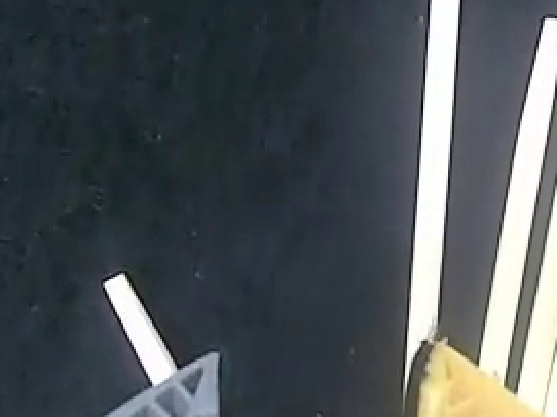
<question>Please give distance of the point at 467,370 from the point at 490,48. Report lengths in millimeters. Format: JSON</question>
<answer>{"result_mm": 76}</answer>
<question>Checking: how far is the point at 153,376 from my camera right now in millimeters? Format: JSON</question>
<answer>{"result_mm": 187}</answer>
<question>Work out how far the point at 225,218 is from the camera's viewpoint. Report lengths in millimeters. Format: JSON</question>
<answer>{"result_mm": 186}</answer>
<question>Estimate how far from the lens the point at 231,87 is. Report lengths in millimeters. Format: JSON</question>
<answer>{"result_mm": 185}</answer>
<question>camera to the point at 239,233 distance pls
Report lengths in millimeters. Format: JSON</question>
<answer>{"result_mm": 186}</answer>
<question>Which is nearest the camera out of the point at 490,48 and the point at 467,370? Format: JSON</question>
<answer>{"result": "point at 467,370"}</answer>
<question>From the camera, how far is the point at 344,159 in millimeters? Format: JSON</question>
<answer>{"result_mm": 185}</answer>
<question>Estimate the real-world distance between the point at 344,159 and the point at 231,87. Report lengths in millimeters. Format: JSON</question>
<answer>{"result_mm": 26}</answer>
